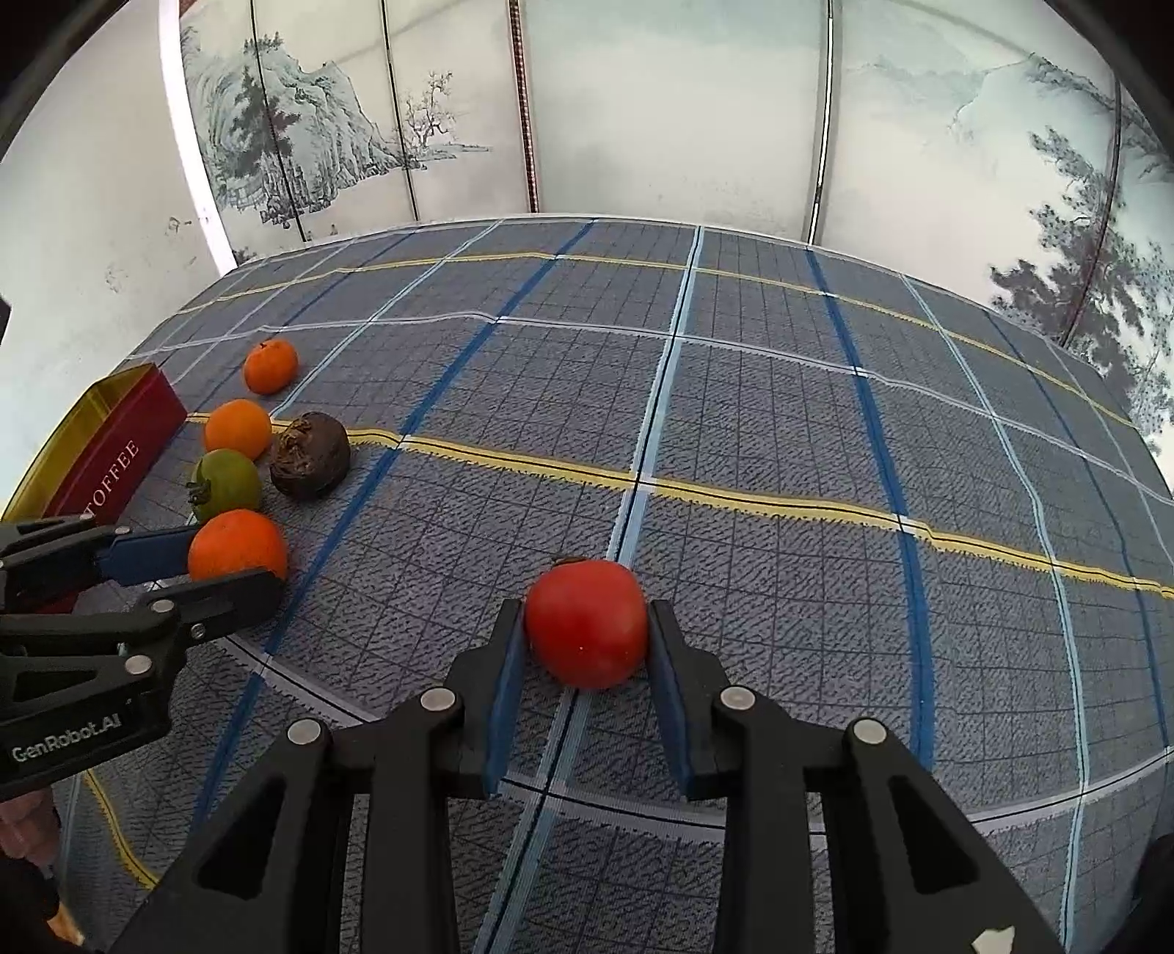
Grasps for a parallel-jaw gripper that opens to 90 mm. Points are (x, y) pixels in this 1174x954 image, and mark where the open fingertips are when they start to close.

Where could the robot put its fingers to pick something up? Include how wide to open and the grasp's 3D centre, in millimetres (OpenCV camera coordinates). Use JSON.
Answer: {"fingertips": [[263, 514], [365, 421]], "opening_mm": 63, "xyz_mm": [-116, -14, 171]}

